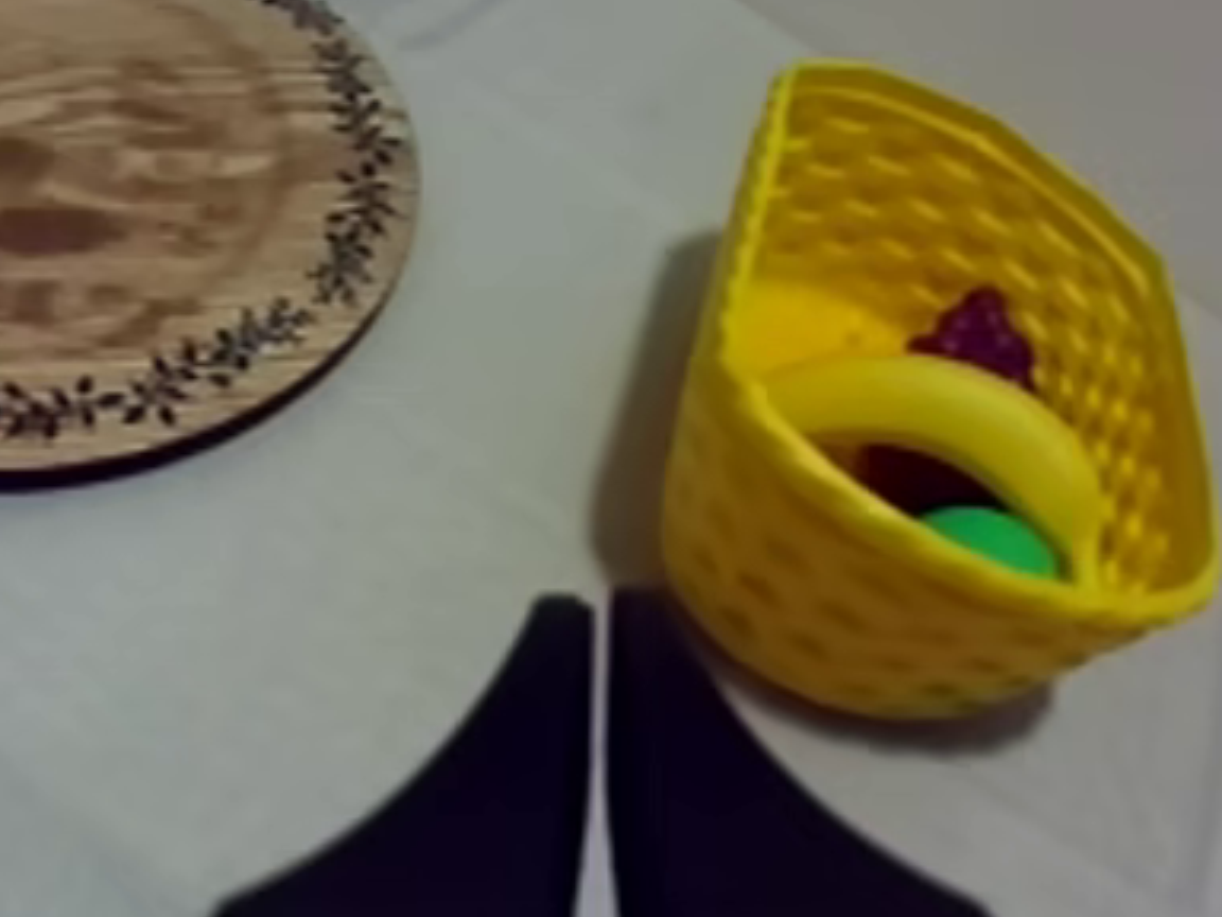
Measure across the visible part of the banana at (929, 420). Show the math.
Real span ≈ 10.9 cm
Endpoints: (821, 362), (1105, 514)
Span in pixels = sqrt((1105 - 821)^2 + (514 - 362)^2) = 322 px
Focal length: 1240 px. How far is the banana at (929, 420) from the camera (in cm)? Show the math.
Depth = focal length * real span / span in pixels = 1240 * 10.9 / 322 = 42.0 cm
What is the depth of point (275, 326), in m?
0.389
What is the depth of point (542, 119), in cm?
52.7
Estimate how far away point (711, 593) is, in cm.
35.8
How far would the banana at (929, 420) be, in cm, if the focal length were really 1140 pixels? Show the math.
Depth = focal length * real span / span in pixels = 1140 * 10.9 / 322 = 38.6 cm
